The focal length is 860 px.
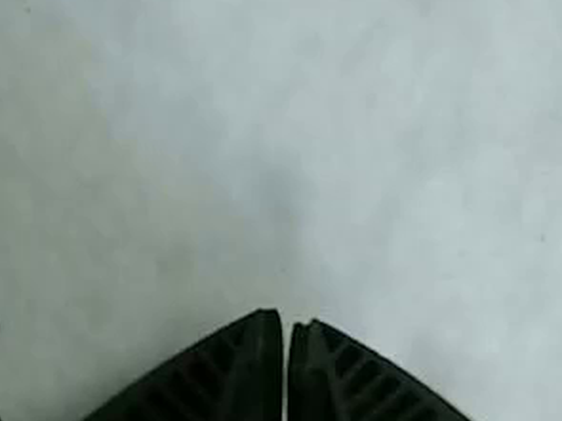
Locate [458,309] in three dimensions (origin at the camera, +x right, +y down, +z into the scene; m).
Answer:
(0.029, 0.016, 0.140)

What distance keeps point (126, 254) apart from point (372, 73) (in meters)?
0.050

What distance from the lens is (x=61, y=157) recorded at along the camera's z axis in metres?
0.144

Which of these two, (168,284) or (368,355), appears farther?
(168,284)

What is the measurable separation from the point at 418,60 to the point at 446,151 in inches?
0.64

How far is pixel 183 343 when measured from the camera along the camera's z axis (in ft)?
0.459

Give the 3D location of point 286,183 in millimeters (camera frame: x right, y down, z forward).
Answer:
(1, -4, 143)

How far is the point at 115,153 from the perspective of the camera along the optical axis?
0.472 ft

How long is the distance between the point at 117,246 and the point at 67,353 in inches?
0.74

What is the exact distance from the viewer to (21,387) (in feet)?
0.457

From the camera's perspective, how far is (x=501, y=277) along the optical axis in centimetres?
14.0

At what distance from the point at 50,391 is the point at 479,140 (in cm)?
8.1

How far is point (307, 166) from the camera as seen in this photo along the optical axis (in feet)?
0.469

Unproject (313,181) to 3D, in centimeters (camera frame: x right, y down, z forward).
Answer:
(0.5, -0.5, 14.2)

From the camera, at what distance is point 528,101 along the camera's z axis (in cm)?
14.3

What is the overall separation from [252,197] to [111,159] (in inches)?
0.95

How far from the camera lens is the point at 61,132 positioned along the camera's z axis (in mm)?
144

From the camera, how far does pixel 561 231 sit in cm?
14.1

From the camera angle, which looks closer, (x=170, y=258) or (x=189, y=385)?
(x=189, y=385)

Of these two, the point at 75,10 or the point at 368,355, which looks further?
the point at 75,10
